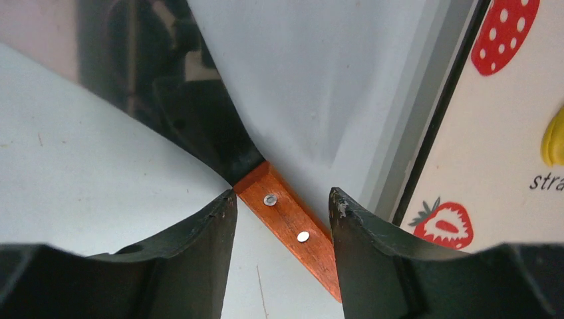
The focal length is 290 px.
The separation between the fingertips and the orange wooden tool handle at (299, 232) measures 23 mm.
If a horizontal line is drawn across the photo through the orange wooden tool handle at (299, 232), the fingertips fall above it.
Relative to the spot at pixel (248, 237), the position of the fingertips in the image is higher.
